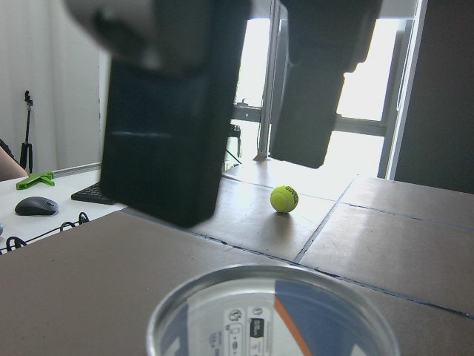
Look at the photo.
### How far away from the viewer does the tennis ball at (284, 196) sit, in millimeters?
796 mm

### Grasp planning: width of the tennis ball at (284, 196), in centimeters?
6.3 cm

